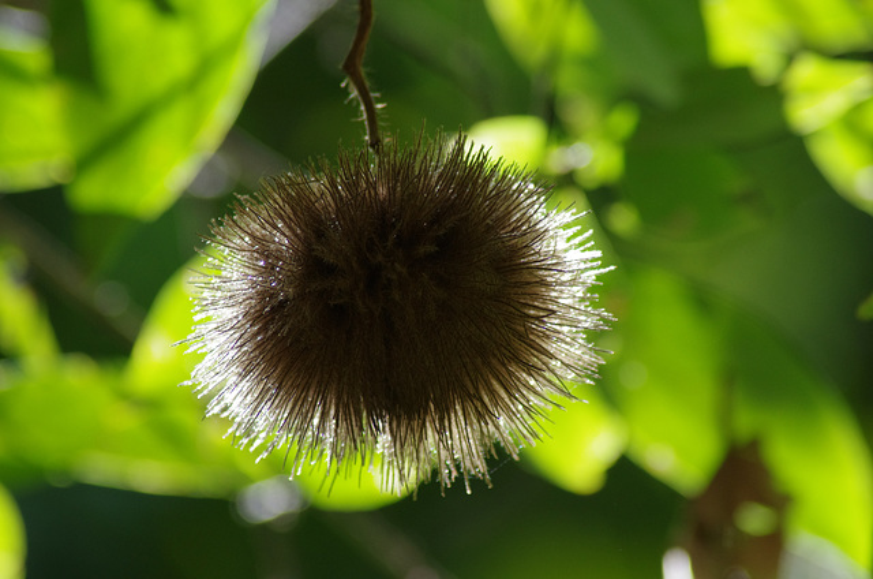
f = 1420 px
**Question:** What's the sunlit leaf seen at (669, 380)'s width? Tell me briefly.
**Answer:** It's about 26 mm across.

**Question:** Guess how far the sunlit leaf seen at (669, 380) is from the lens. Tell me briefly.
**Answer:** I'd say 330 mm.

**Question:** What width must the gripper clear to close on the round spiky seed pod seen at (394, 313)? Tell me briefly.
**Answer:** I'd say 65 mm.

